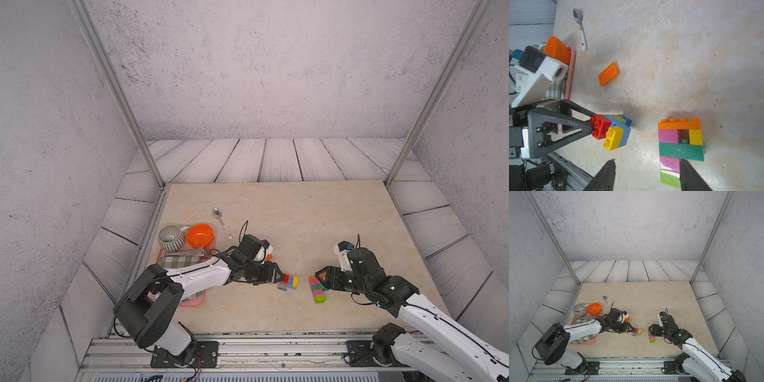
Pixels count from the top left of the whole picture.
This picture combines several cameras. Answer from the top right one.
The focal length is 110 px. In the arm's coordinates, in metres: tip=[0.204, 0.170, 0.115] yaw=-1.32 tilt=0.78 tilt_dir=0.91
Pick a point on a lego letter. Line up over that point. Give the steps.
Lego letter: pixel (680, 149)
Going straight down, the gripper lands at: (674, 144)
Offset right in the picture ≈ 0.010 m
Offset up in the picture ≈ -0.006 m
Picture right, in the arm's axes = (cos(yaw), sin(yaw)) = (cos(-1.32), sin(-1.32)) = (0.248, -0.969)
Picture up, in the arm's axes = (-sin(yaw), cos(yaw)) = (0.969, 0.248)
Move = offset right × picture right + offset up × picture up = 0.010 × (0.248, -0.969) + (-0.006) × (0.969, 0.248) = (-0.003, -0.011) m
Goal = tip + move = (0.204, 0.170) + (-0.003, -0.011) = (0.201, 0.159) m
Length of the move = √((-0.003)² + (-0.011)²) = 0.011 m
Lined up before the move (within 0.02 m)? 0.011 < 0.02, so yes
